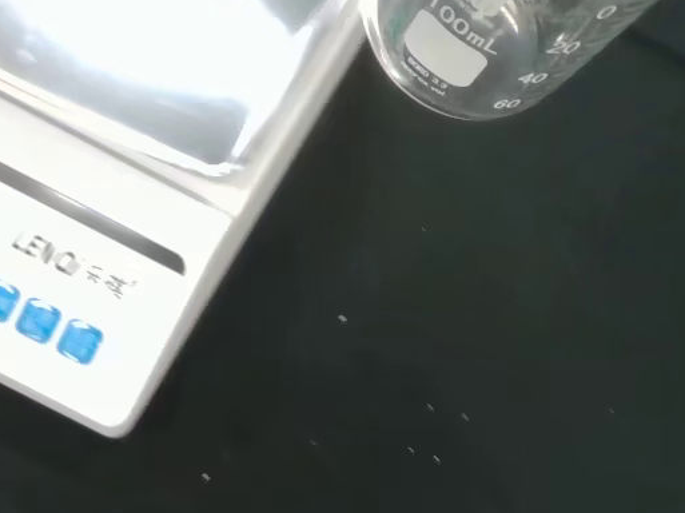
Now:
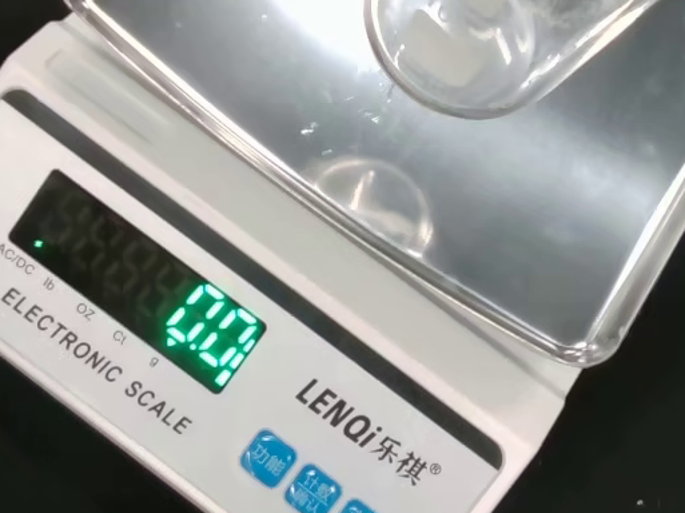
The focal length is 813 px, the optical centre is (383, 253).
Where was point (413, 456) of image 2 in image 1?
[114, 276]
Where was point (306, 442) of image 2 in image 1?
[26, 281]
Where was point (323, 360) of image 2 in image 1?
[28, 212]
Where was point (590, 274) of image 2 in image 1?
[233, 115]
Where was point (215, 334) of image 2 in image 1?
out of view
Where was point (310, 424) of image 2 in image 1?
[27, 265]
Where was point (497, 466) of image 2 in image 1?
[181, 272]
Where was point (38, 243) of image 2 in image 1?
out of view
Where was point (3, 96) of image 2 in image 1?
out of view
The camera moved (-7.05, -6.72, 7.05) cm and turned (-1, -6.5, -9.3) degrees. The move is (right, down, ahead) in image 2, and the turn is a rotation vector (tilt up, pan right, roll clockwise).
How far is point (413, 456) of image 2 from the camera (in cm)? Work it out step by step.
In image 1: (114, 276)
Lens distortion: small
Without the rotation = (114, 276) rotated by (1, 6.5, 9.3) degrees = (214, 226)
Shift in y = 226 - 456 = -230 px
Pixels from centre = 226 - 253 = -27 px
Depth = (focal length * move down - pixels from centre * move ahead) / shift = (813 * (-6.72) - (-27) * 7.05) / (-230) = (-5463.36 - (-190.35)) / (-230) = -5273.01 / (-230) = 22.9 cm
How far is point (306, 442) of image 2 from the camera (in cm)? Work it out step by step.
In image 1: (26, 281)
Lens distortion: small
Without the rotation = (26, 281) rotated by (1, 6.5, 9.3) degrees = (132, 218)
Shift in y = 218 - 442 = -224 px
Pixels from centre = 218 - 253 = -35 px
Depth = (focal length * move down - pixels from centre * move ahead) / shift = (813 * (-6.72) - (-35) * 7.05) / (-224) = (-5463.36 - (-246.75)) / (-224) = -5216.61 / (-224) = 23.3 cm
